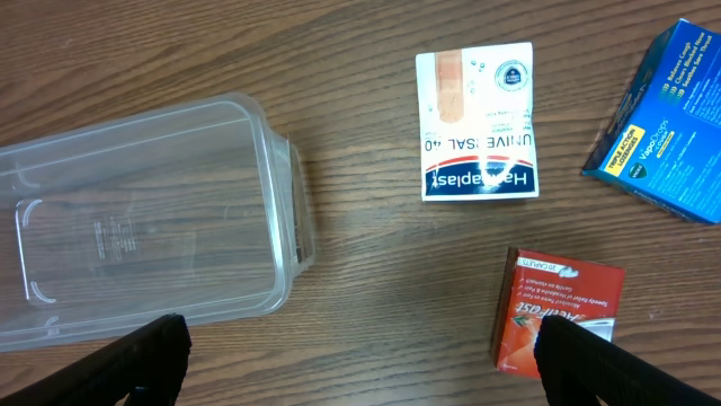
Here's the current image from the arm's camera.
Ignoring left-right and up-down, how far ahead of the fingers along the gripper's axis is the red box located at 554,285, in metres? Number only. 0.132
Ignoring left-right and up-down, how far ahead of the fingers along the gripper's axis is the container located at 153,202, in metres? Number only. 0.233
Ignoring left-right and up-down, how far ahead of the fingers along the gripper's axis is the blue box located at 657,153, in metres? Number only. 0.161
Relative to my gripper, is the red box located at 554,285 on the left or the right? right
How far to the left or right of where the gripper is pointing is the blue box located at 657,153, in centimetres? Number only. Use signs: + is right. 19.8
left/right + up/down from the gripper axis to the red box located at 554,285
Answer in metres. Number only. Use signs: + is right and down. (0.135, 0.085)
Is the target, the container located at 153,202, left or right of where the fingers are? left
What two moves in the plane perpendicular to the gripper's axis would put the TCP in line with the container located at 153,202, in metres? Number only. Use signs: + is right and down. (-0.190, 0.069)
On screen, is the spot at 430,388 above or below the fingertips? below
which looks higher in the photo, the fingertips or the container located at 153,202 the container located at 153,202
